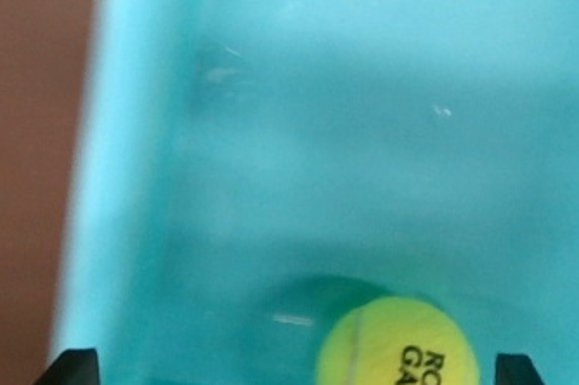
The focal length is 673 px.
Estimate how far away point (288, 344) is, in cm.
31.4
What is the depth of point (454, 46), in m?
0.288
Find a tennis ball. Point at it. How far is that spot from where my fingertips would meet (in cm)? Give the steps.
Where the fingertips would meet: at (303, 370), depth ≈ 16.4 cm
Tennis ball: at (397, 378), depth ≈ 27.1 cm
Ahead = object depth − fingertip depth = 27.1 − 16.4 = 10.7 cm
Right of the fingertips ≈ 3.1 cm
Down from the fingertips ≈ 4.3 cm
Total distance = √(ahead² + right² + down²) = √(10.7² + 3.1² + 4.3²) = 11.9 cm
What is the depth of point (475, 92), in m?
0.294
